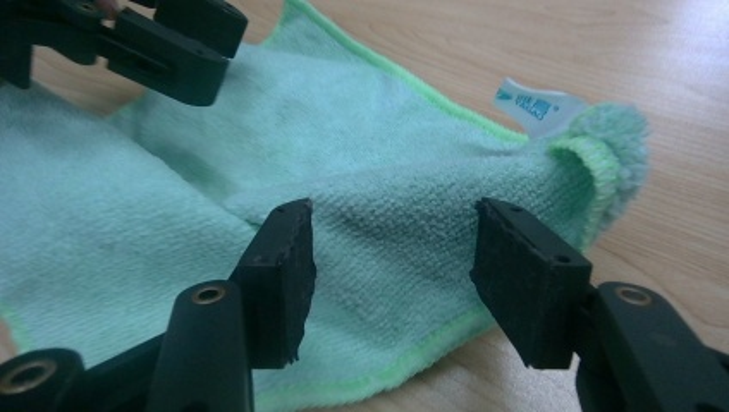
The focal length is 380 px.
(1) Which one is less deep in the scene, point [571, 285] or the white label seen at [532, 103]? Answer in a sentence.
Solution: Of point [571, 285] and the white label seen at [532, 103], the one in front from the camera's view is point [571, 285].
(2) How far into the scene is point [315, 339], counting from the camera, in inches? A rough figure will do. Answer in a sentence.
Solution: The image puts point [315, 339] at a depth of 4 in.
(3) More than 9 in between the camera and point [497, 373]?
Solution: No.
(4) depth from camera for point [403, 308]
Measure in inches. A rough figure will do. Answer in a sentence.
Solution: From where the picture was taken, point [403, 308] is about 4 in away.
(5) Calculate the distance from the white label seen at [532, 103] to point [509, 351]. Measure in inches. A rough figure will do. Answer in a sentence.
Solution: The Euclidean distance from the white label seen at [532, 103] to point [509, 351] measures 4 in.
(6) Point [210, 26] is it farther from camera than point [418, 244]?
Solution: Yes.
(7) What distance is point [509, 351] from the camera at, in inches? A rough figure will do. Answer in a sentence.
Solution: The distance between the camera and point [509, 351] comes out to 5 in.
(8) how far is point [418, 244] from point [571, 285] in real life
Measure in inches. A rough figure will do. Answer in a sentence.
Solution: The estimated distance from point [418, 244] to point [571, 285] is 2 in.
